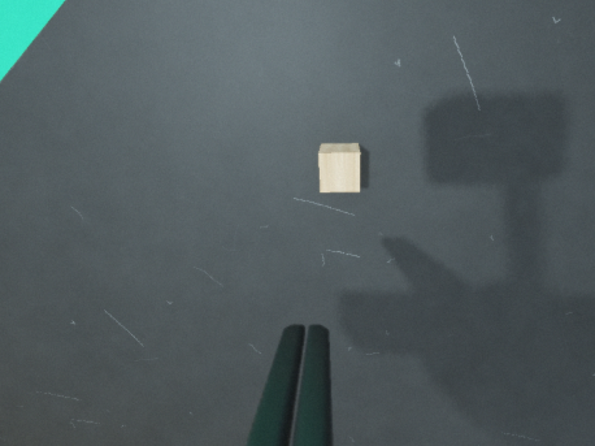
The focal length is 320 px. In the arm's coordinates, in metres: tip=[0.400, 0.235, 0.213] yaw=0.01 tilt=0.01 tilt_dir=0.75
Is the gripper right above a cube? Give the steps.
Cube: at (339, 167)
Where the gripper would land: (325, 190)
Error right in the picture ~ 0.009 m
Error up in the picture ~ 0.015 m
Picture right, in the arm's axes = (cos(yaw), sin(yaw)) = (cos(0.01), sin(0.01)) = (1.000, 0.010)
Picture up, in the arm's axes = (-sin(yaw), cos(yaw)) = (-0.010, 1.000)
Move = error right * picture right + error up * picture up = 0.009 * (1.000, 0.010) + 0.015 * (-0.010, 1.000) = (0.009, 0.015) m
Target = tip + move = (0.400, 0.235) + (0.009, 0.015) = (0.409, 0.250) m
Length of the move = sqrt(0.009**2 + 0.015**2) = 0.017 m
Lined up (within 0.02 m)? 0.017 < 0.02, so yes
